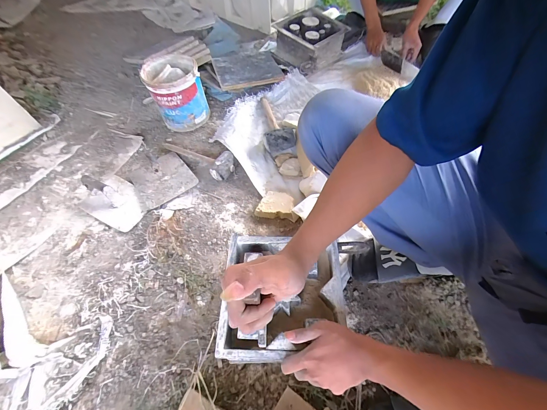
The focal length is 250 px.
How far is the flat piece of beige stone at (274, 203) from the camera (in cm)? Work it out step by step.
Edge pixels: (256, 206), (294, 206)
True span: about 10.8 cm
Span in the image = 294 - 256 = 38 px
Distance = focal length * true span / span in the image = 250 * 10.8 / 38 = 71.1 cm
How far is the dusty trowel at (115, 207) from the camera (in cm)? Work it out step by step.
Edge pixels: (81, 180), (144, 213)
True span: about 21.2 cm
Span in the image = sqrt((144 - 81)^2 + (213 - 180)^2) = 71 px
Distance = focal length * true span / span in the image = 250 * 21.2 / 71 = 74.6 cm
